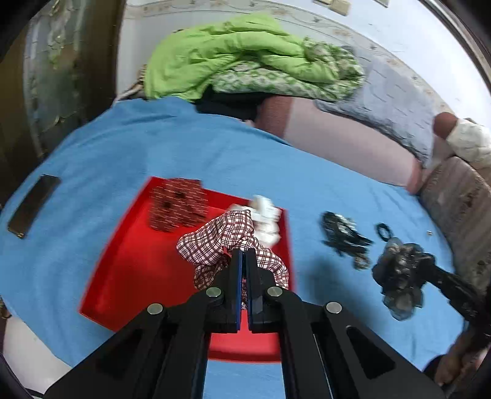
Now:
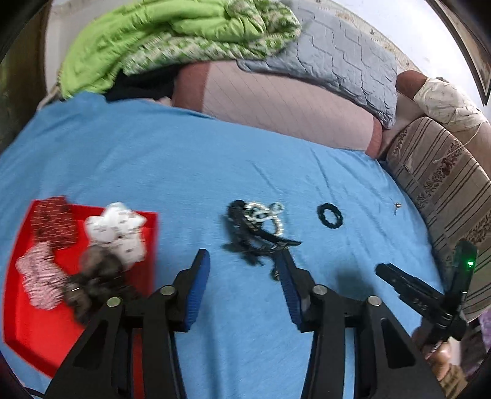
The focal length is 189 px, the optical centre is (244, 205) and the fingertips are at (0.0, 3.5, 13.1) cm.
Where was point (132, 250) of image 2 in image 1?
[274, 233]
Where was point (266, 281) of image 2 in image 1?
[351, 268]
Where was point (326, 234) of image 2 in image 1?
[381, 244]
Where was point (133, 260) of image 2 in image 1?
[274, 241]
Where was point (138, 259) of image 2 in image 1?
[276, 241]
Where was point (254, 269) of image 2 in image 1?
[342, 259]
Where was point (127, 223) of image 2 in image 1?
[271, 212]
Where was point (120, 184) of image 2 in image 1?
[235, 184]
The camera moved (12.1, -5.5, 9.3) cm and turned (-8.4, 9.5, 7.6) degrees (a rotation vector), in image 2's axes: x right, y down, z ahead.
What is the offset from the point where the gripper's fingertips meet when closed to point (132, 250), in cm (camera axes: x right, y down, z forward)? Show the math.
In image 1: (274, 233)
Lens distortion: too large to triangulate
Depth ≈ 18.7 cm
Right of the camera ≈ -13.1 cm
Down from the camera ≈ 5.3 cm
Offset = (right, down, depth) − fingertips = (-13.1, 5.3, 18.7) − (0.0, 3.5, 13.1) = (-13.1, 1.8, 5.6) cm
Would the fingertips close on that exact spot? no
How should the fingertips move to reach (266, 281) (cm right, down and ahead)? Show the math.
In image 1: (351, 268)
Lens distortion: too large to triangulate
Depth ≈ 23.9 cm
Right of the camera ≈ 2.9 cm
Down from the camera ≈ 10.3 cm
Offset = (right, down, depth) − fingertips = (2.9, 10.3, 23.9) − (0.0, 3.5, 13.1) = (2.9, 6.8, 10.8) cm
Would the fingertips close on that exact spot? no
